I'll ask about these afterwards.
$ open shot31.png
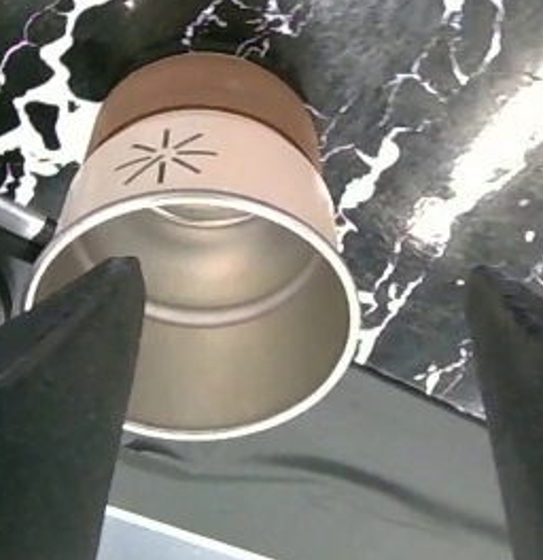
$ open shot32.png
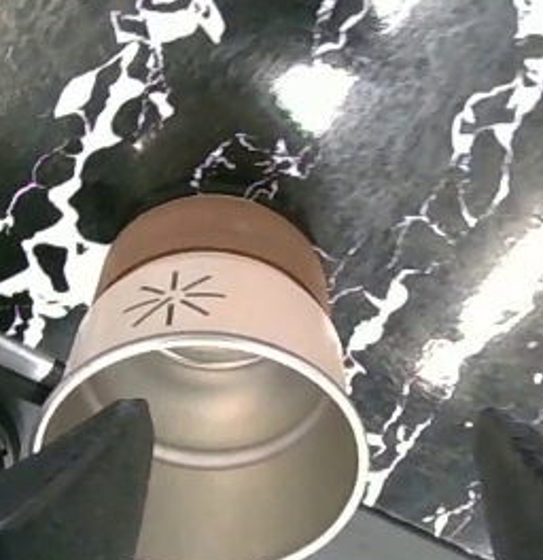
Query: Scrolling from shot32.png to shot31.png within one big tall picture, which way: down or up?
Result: Down
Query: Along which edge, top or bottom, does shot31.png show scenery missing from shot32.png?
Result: Bottom
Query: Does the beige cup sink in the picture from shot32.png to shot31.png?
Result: No
